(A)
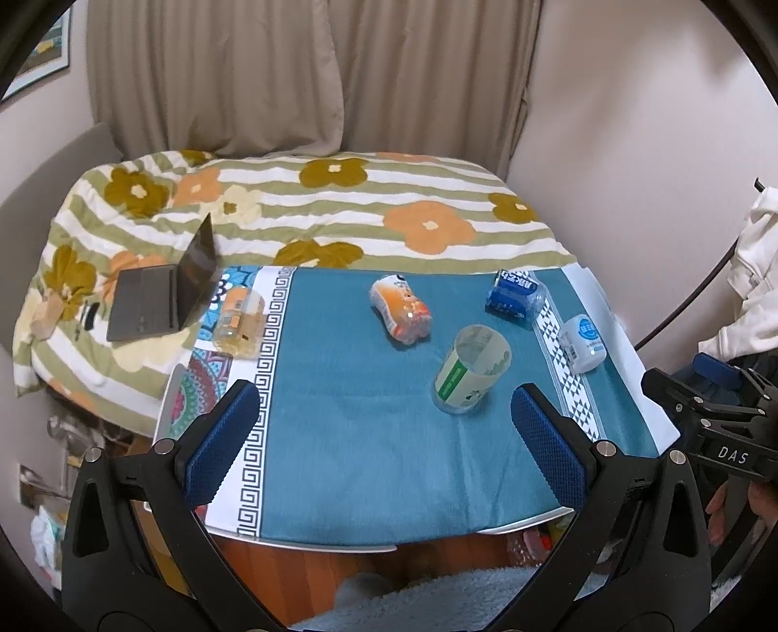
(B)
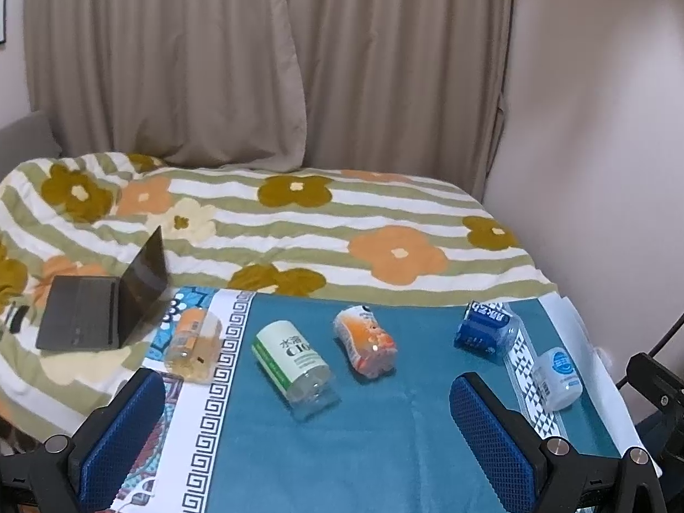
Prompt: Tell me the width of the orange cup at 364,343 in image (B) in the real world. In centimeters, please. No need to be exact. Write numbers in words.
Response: Six centimetres.

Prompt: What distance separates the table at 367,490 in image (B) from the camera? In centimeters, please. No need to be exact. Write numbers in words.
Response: Thirty-one centimetres.

